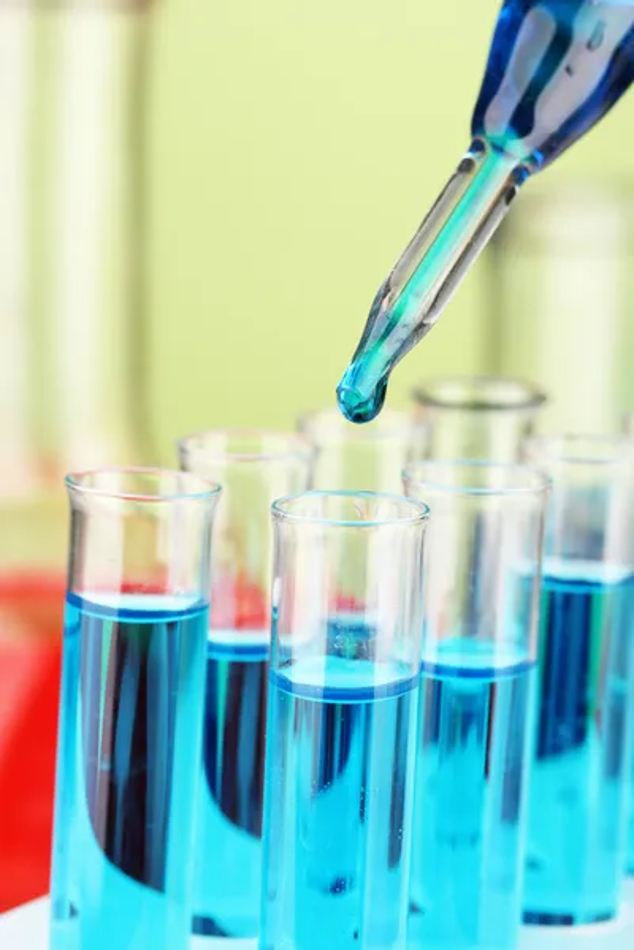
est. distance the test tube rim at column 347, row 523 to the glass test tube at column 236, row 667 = 37 mm
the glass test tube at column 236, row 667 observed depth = 295 mm
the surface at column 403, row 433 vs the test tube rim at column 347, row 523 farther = the surface at column 403, row 433
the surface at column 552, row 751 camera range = 306 mm
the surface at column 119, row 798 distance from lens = 275 mm
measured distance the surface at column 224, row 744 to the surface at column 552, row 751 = 42 mm
